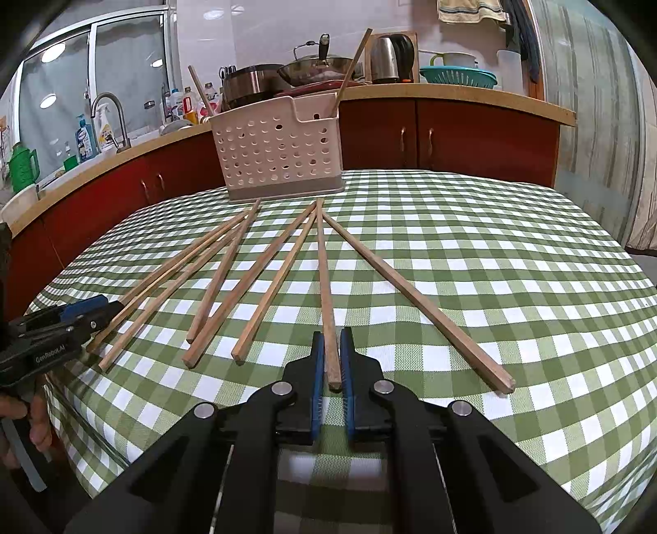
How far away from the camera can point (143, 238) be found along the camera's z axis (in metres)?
0.319

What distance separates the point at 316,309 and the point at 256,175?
0.260 meters

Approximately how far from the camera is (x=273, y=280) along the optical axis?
18.1cm

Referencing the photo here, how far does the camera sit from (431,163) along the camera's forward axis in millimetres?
563

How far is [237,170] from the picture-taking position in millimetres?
331

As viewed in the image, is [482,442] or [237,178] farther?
[237,178]

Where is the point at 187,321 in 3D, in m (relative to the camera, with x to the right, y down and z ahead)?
(-0.101, 0.031, 0.156)

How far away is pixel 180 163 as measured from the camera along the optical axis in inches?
27.79

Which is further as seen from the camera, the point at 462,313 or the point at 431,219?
the point at 431,219

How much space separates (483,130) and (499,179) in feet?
0.421

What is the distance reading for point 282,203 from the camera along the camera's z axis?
1.075ft

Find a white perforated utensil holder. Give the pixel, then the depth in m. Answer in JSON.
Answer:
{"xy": [279, 151], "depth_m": 0.306}

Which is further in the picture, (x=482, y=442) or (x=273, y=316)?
(x=273, y=316)

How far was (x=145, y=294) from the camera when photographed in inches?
7.23

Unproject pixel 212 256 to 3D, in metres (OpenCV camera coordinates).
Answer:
(-0.116, -0.020, 0.229)

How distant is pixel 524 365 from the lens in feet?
0.320

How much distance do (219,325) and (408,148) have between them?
2.044ft

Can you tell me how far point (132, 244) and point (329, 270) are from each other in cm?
34.4
